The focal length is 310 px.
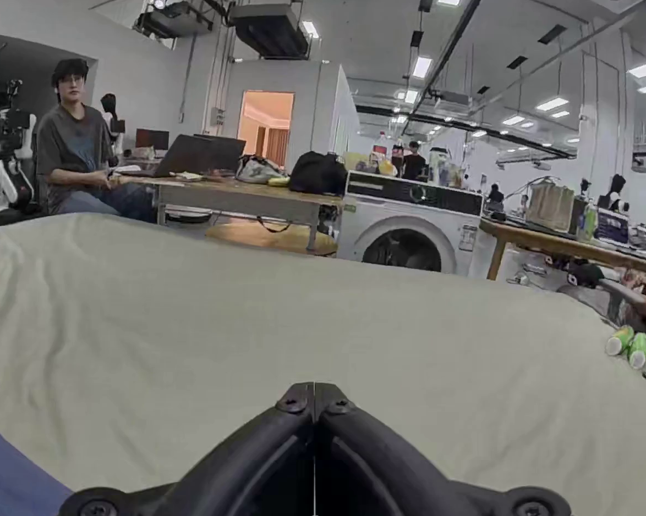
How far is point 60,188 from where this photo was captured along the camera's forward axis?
1218mm

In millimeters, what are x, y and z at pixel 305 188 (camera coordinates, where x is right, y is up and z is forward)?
(-68, 276, 1215)

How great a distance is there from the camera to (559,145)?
6309mm

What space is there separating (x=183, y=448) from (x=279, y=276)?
52.2 centimetres

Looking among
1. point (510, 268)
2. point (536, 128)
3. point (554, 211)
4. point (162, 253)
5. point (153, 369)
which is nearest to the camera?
point (153, 369)

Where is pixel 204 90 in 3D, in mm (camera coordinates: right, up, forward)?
(-2292, 3246, 5228)

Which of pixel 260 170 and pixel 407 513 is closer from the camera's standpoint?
pixel 407 513

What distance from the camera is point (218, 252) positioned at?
2.803ft

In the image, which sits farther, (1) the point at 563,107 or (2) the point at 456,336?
(1) the point at 563,107

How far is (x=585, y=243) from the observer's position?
3.645 ft

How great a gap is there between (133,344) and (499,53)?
31.204 ft

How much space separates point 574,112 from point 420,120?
4065 millimetres

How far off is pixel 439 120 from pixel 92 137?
7.787 meters

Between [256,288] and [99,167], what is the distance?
141.1 cm

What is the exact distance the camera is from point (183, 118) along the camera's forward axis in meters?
5.338

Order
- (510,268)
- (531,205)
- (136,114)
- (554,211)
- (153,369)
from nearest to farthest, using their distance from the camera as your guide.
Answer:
1. (153,369)
2. (554,211)
3. (531,205)
4. (510,268)
5. (136,114)

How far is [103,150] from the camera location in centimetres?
138.5

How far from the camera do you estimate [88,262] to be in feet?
1.900

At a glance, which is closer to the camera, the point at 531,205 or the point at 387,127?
the point at 531,205

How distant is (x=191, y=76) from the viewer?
5.124m

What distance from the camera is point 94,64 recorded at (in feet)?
10.806

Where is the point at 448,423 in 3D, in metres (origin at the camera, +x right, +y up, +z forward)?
(0.146, -0.193, 0.314)

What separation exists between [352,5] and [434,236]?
289.09 inches
